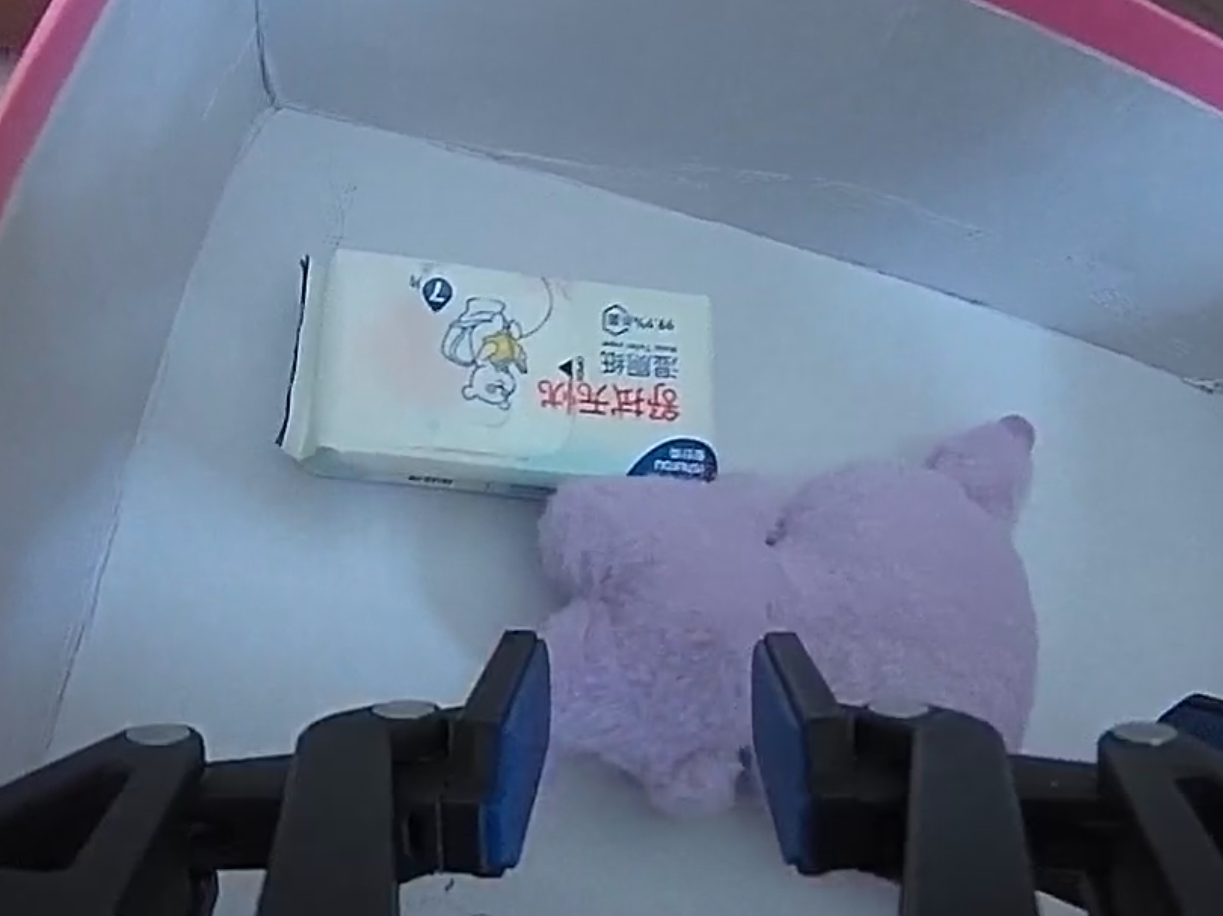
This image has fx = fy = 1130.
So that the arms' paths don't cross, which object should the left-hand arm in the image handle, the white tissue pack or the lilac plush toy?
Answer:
The white tissue pack.
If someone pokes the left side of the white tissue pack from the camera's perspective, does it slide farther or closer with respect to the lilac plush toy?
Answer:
Closer.
